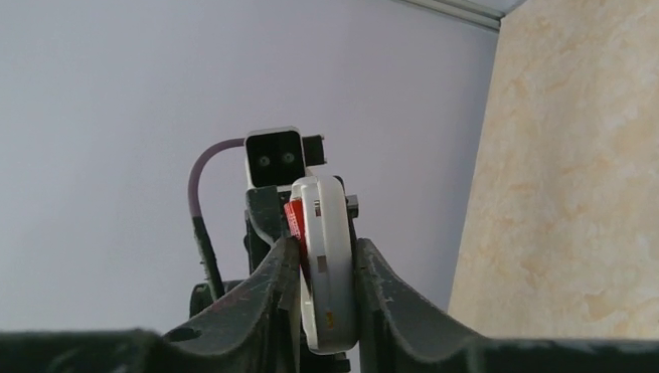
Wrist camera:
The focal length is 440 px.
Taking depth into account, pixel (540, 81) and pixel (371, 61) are 30.7 centimetres apart.
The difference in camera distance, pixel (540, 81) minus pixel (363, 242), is 48.9 centimetres.
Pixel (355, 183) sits 79.4 centimetres from the camera.
